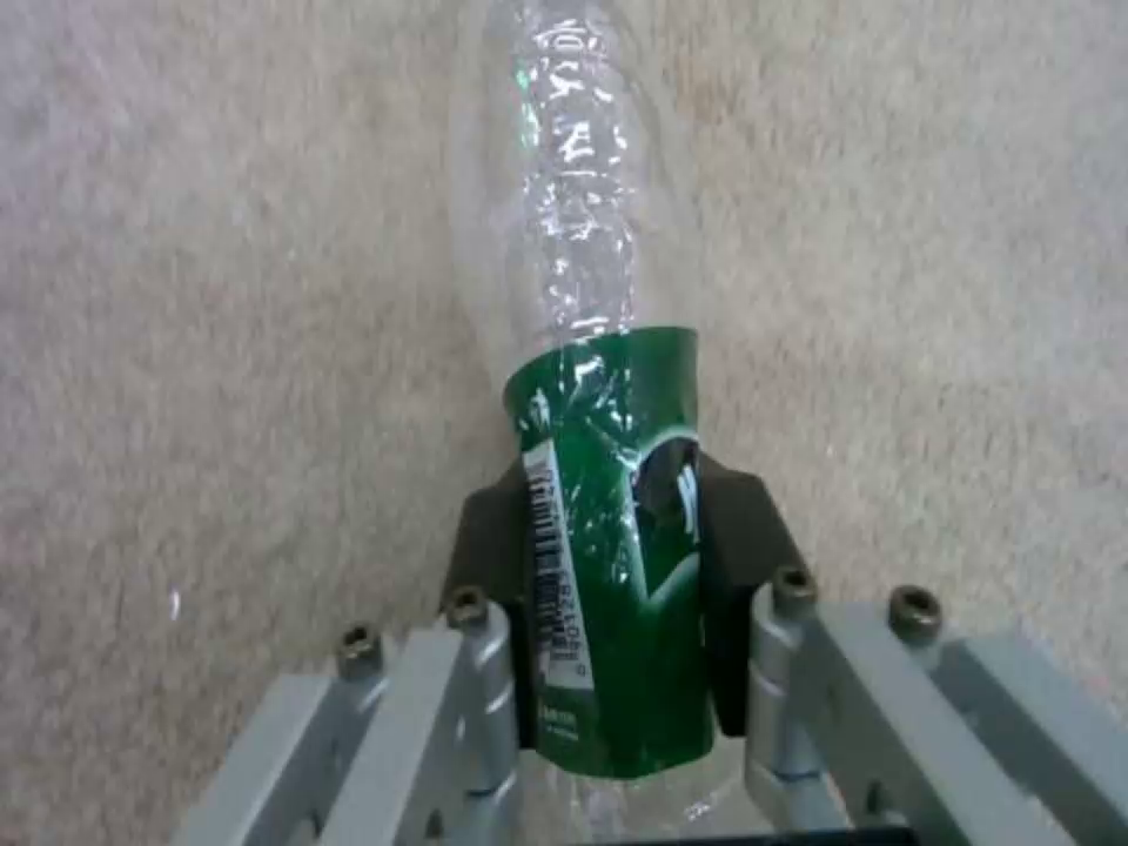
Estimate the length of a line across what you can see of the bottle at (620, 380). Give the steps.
Real size ~ 3.8 cm
Opposite edges: (501, 395), (695, 371)
Size in pixels = sqrt((695 - 501)**2 + (395 - 371)**2) = 195 px
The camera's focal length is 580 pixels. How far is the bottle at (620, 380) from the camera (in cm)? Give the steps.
Distance from the camera = focal length * real size / size in pixels = 580 * 3.8 / 195 = 11.3 cm
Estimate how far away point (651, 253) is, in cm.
11.4
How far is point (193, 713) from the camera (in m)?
0.12
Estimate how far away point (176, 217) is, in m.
0.14
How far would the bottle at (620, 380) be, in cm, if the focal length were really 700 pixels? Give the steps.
Distance from the camera = focal length * real size / size in pixels = 700 * 3.8 / 195 = 13.6 cm
